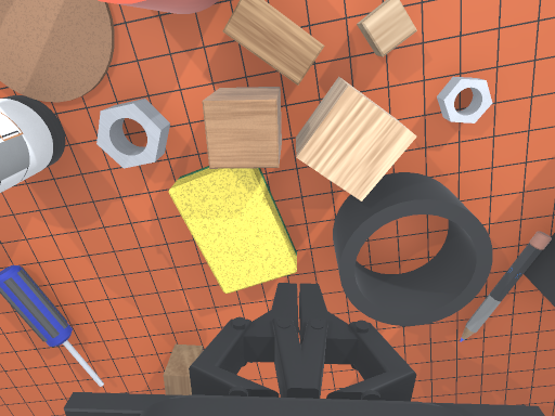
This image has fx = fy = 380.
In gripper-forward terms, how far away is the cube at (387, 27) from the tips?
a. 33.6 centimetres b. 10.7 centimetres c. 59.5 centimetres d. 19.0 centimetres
b.
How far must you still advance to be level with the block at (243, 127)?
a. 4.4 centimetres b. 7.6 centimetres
b.
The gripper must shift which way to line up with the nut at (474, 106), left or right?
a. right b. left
a.
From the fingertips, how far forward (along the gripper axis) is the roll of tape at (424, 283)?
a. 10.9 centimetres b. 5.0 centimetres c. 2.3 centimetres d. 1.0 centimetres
a.
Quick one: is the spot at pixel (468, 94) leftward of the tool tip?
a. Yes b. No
b.
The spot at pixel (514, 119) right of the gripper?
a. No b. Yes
b.
